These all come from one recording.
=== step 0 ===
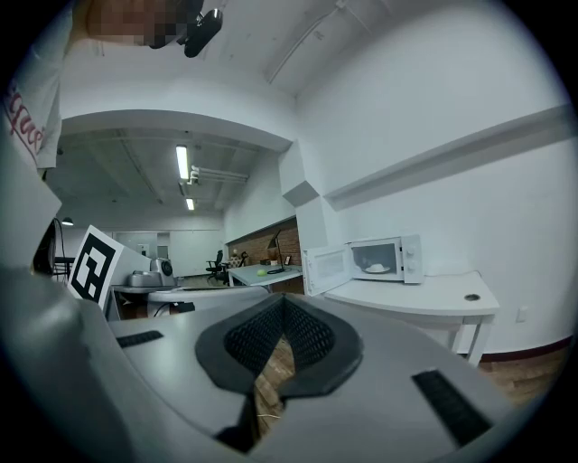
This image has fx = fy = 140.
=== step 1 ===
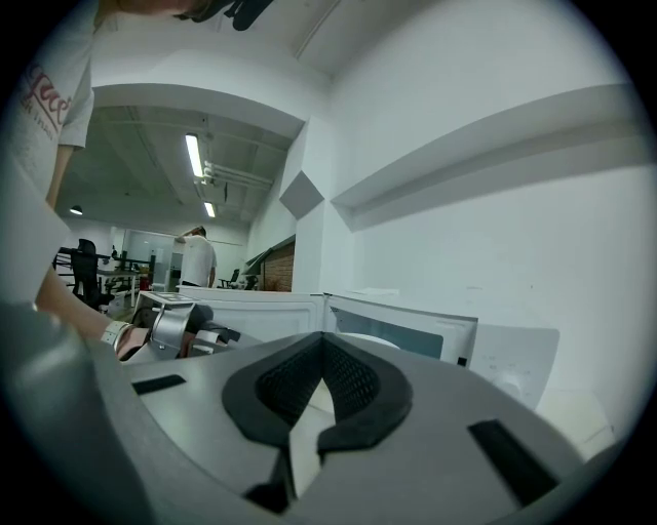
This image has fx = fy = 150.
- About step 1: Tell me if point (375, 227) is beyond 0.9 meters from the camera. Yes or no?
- no
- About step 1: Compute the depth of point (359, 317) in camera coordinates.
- approx. 0.49 meters
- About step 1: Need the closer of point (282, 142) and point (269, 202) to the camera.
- point (282, 142)
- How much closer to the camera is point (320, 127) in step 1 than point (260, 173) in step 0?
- 1.78 meters
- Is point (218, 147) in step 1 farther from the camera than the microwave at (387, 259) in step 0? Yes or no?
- yes
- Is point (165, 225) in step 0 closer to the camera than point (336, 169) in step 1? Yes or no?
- no
